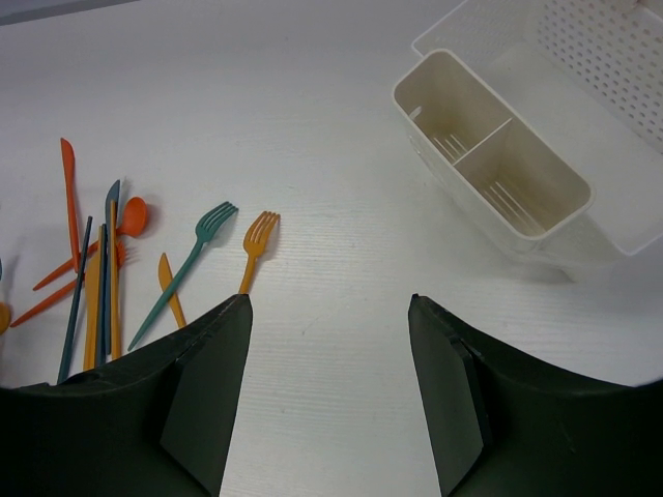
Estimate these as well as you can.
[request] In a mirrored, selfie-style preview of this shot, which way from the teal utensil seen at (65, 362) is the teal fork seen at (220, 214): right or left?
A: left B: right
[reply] A
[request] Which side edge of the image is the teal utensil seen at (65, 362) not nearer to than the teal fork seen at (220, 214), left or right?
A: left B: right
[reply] B
